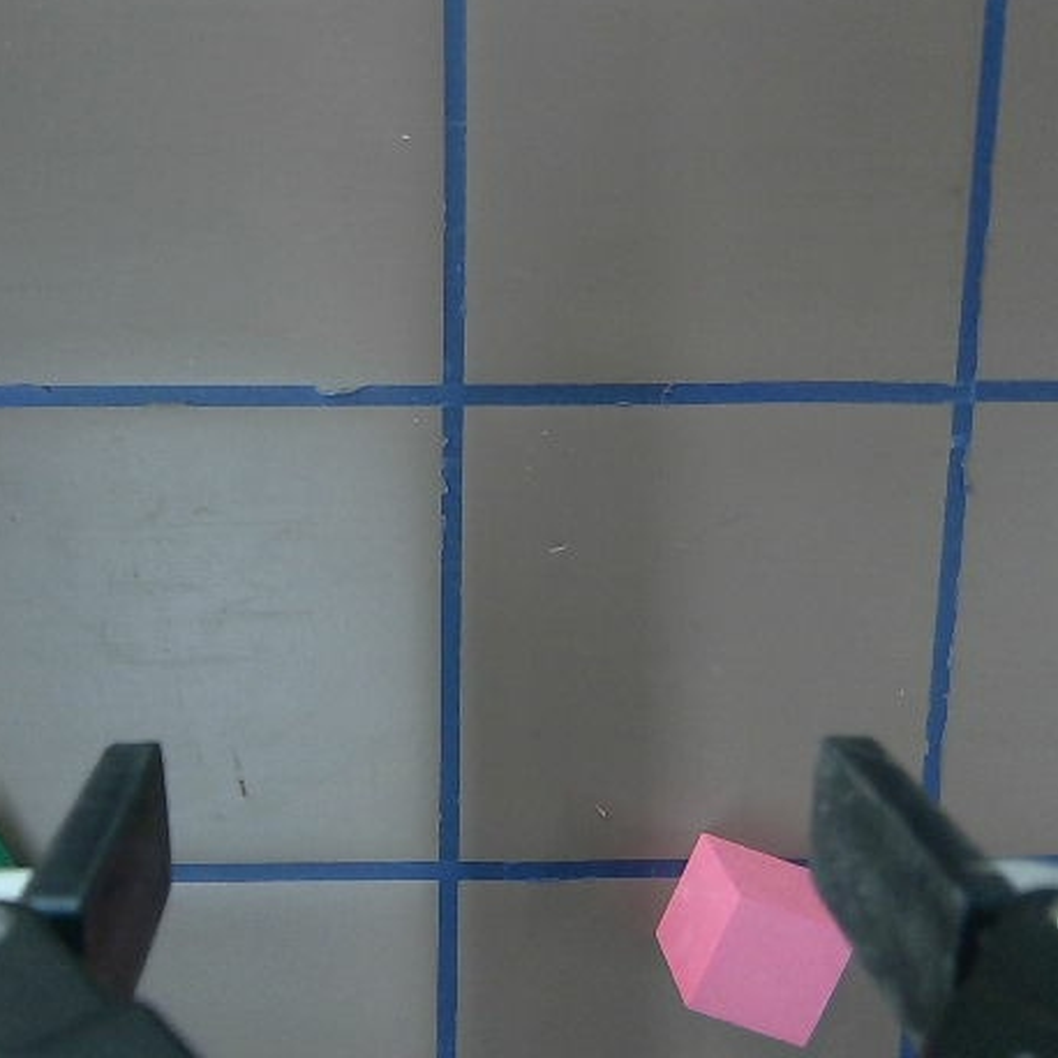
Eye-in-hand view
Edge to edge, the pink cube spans 0.080 m.
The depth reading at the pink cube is 0.474 m.
